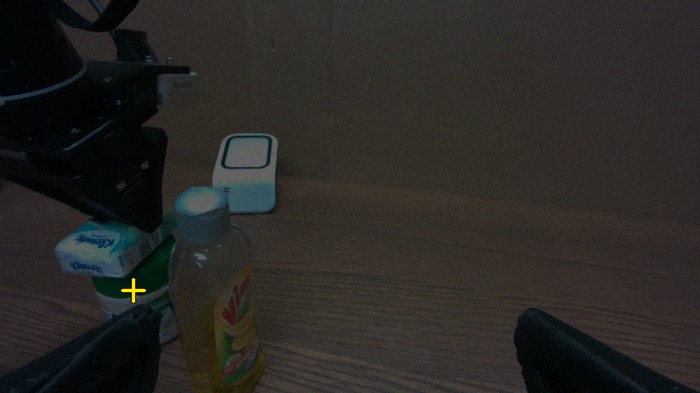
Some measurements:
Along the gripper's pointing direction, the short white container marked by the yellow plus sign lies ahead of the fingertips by 14 cm.
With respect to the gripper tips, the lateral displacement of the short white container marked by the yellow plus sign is 16 cm left.
